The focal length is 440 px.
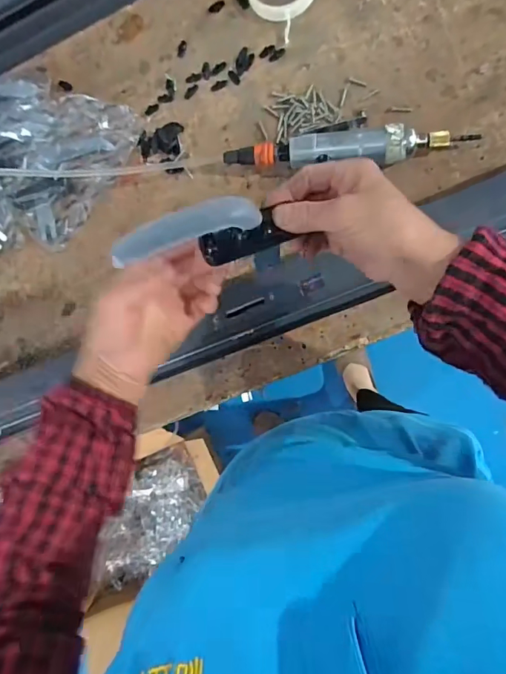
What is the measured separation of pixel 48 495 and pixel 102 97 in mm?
522

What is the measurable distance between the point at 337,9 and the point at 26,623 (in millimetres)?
709

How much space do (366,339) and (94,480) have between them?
1.151 ft

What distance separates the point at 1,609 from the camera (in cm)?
29.1

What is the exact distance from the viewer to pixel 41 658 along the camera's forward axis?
0.892 ft

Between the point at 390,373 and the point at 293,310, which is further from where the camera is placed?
the point at 390,373

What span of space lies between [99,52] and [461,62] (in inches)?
18.67

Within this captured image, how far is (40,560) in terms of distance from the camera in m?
0.31

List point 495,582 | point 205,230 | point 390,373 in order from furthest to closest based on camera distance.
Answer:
1. point 390,373
2. point 205,230
3. point 495,582

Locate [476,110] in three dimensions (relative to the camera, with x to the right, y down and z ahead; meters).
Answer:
(0.265, -0.268, 0.527)

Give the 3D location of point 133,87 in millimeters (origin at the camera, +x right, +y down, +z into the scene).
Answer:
(-163, -340, 596)

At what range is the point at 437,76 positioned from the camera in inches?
21.02

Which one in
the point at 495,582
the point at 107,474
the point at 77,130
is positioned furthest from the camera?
the point at 77,130

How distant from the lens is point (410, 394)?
3.890 ft

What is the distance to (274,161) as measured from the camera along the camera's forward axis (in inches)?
21.12

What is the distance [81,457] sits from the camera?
0.36m

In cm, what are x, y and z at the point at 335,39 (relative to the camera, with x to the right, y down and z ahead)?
(10.3, -37.1, 55.2)

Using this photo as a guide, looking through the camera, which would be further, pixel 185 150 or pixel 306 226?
pixel 185 150

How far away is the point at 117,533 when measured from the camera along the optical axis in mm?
1227

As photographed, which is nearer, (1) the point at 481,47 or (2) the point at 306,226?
(2) the point at 306,226

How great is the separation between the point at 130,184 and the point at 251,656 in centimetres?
55.7

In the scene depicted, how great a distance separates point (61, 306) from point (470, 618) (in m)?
0.59

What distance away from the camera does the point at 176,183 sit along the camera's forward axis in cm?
59.1
